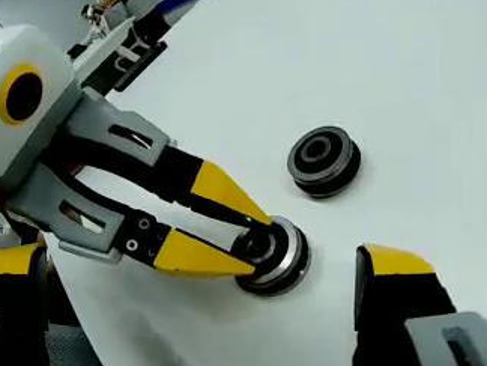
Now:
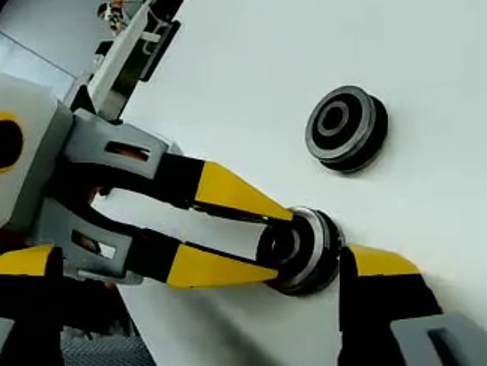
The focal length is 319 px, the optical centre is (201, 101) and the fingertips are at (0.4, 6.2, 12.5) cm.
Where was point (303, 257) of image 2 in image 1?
[276, 259]
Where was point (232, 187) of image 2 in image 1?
[224, 187]
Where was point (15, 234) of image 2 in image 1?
[1, 192]
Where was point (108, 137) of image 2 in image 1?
[113, 120]
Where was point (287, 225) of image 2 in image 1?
[266, 229]
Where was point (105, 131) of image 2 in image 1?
[110, 114]
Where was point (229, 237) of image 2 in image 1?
[211, 232]
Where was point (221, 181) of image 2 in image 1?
[216, 180]
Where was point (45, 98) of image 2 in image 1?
[66, 66]
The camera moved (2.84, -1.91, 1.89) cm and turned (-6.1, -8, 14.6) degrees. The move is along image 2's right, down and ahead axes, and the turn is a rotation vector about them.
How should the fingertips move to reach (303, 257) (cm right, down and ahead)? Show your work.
Same point in image 1: (276, 259)
Lens distortion: noticeable, but triangulation still works here
With the camera's turn undone = (276, 259) rotated by (6.1, 8, -14.6) degrees = (354, 196)
Parallax in y = 196 - 257 = -61 px
Pixels from centre = 196 - 101 = 95 px
Depth = (focal length * move down - pixels from centre * move ahead) / parallax = (319 * (-1.91) - 95 * 1.89) / (-61) = (-609.29 - 179.55) / (-61) = -788.84 / (-61) = 12.9 cm
Right of the camera ≈ 4.7 cm
Down from the camera ≈ 7.2 cm
From the fingertips = (right, down, depth) - fingertips = (4.7, 7.2, 12.9) - (0.4, 6.2, 12.5) = (4.3, 1.0, 0.4) cm
Between the fingers? maybe
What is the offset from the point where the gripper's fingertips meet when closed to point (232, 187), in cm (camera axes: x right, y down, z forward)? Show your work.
Same point in image 1: (224, 187)
Lens distortion: small
With the camera's turn undone = (224, 187) rotated by (6.1, 8, -14.6) degrees = (285, 139)
Parallax in x = 285 - 232 = 53 px
Pixels from centre = 285 - 201 = 84 px
Depth = (focal length * move right - pixels from centre * move ahead) / parallax = (319 * 2.84 - 84 * 1.89) / 53 = (905.96 - 158.76) / 53 = 747.2 / 53 = 14.1 cm
Right of the camera = (x - centre x) * depth / focal length = (232 - 201) * 14.1 / 319 = 1.4 cm
Down from the camera = (y - centre y) * depth / focal length = (187 - 101) * 14.1 / 319 = 3.8 cm
From the fingertips = (right, down, depth) - fingertips = (1.4, 3.8, 14.1) - (0.4, 6.2, 12.5) = (1.0, -2.4, 1.6) cm
Between the fingers? no
